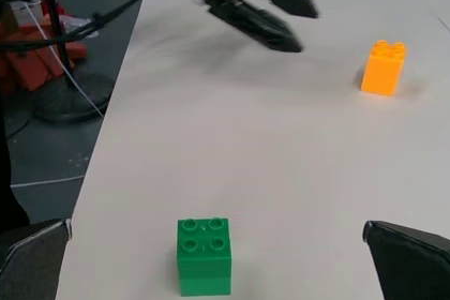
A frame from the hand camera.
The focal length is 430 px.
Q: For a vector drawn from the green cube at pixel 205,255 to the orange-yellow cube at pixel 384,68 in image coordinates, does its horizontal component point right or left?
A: Right
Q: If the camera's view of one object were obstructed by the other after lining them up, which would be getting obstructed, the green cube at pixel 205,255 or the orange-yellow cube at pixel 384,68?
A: The orange-yellow cube
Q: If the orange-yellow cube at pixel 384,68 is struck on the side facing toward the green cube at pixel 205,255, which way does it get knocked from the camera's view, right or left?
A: Right
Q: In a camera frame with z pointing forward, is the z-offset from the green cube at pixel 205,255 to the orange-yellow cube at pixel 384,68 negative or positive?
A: Positive
